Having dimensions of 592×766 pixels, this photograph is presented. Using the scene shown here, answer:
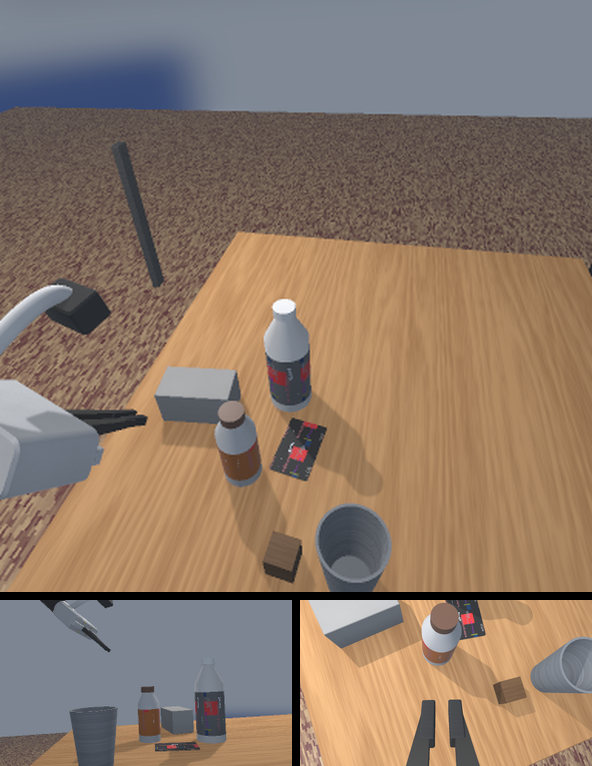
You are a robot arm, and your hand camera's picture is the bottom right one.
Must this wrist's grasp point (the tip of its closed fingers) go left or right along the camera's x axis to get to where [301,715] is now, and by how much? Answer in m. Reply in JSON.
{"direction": "left", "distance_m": 0.744}

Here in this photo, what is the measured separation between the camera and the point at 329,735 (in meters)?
0.31

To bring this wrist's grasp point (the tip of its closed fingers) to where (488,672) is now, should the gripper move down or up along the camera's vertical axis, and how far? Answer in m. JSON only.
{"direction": "up", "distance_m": 0.029}

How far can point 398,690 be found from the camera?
1.070 feet

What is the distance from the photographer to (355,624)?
0.28m

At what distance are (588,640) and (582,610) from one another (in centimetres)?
14.9

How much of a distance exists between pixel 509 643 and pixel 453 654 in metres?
0.10

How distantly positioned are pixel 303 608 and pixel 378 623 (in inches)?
5.06

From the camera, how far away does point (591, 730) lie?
34.8 centimetres

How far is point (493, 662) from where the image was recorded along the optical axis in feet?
1.14

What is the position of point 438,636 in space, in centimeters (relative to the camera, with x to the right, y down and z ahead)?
(-0.8, -5.2, 23.8)

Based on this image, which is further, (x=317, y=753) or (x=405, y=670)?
(x=317, y=753)

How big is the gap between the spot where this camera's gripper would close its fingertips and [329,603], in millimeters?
248

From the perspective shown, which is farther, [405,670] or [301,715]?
[301,715]

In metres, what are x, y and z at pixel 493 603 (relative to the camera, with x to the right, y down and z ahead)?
(0.082, -0.137, 0.365)

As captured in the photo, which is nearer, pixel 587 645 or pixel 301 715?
pixel 587 645

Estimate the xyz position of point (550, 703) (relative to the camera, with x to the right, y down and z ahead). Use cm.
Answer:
(17.3, 3.4, 34.8)

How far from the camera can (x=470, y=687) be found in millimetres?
338

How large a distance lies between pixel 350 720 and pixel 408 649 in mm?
136

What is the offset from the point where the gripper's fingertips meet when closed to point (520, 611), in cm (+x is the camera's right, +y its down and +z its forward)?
(13.2, -13.5, 25.2)

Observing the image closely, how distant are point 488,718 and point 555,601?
0.798 ft

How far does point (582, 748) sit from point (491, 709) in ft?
3.89

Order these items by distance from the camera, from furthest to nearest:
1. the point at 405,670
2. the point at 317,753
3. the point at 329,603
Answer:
1. the point at 317,753
2. the point at 405,670
3. the point at 329,603

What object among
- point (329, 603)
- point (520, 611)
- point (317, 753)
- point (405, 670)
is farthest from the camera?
point (317, 753)

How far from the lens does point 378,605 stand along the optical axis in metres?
0.28

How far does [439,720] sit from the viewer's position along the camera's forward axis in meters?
0.33

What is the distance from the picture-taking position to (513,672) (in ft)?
1.15
